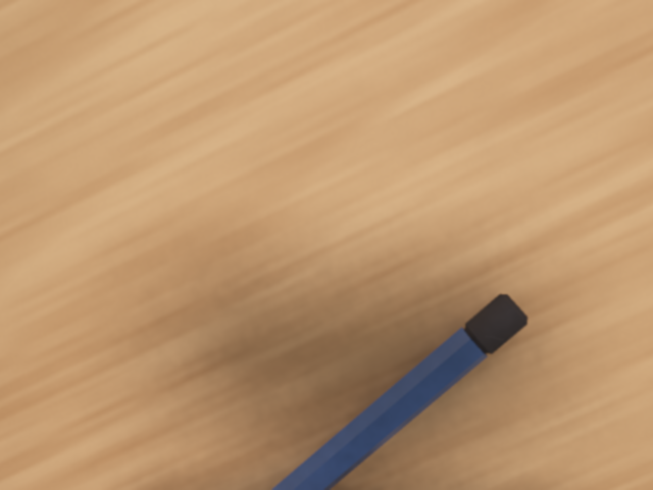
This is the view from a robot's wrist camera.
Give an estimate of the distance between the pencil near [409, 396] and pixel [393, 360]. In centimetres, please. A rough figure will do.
Looks like 1 cm.
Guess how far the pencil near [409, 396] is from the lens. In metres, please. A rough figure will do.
Roughly 0.13 m from the viewpoint.
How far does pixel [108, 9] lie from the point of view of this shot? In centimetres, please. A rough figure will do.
Estimated at 13 cm.
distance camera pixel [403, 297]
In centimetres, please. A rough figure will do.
The camera is 13 cm from pixel [403, 297].
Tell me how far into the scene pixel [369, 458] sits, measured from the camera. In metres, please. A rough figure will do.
Close to 0.14 m.
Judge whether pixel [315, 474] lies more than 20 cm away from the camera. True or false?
False
